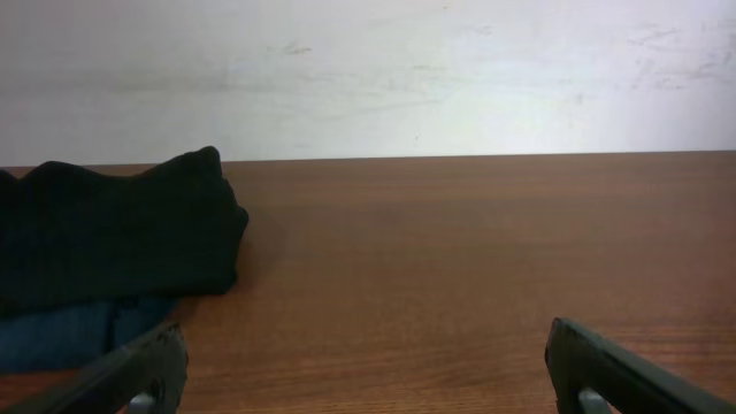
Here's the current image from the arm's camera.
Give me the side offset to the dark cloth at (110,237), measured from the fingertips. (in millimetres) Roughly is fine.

Approximately 238mm to the left.

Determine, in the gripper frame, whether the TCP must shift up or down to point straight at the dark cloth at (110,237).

Move the gripper down.

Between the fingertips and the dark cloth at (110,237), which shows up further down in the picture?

In the picture, the fingertips appear further down.

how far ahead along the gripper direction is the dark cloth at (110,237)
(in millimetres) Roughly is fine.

223mm forward.

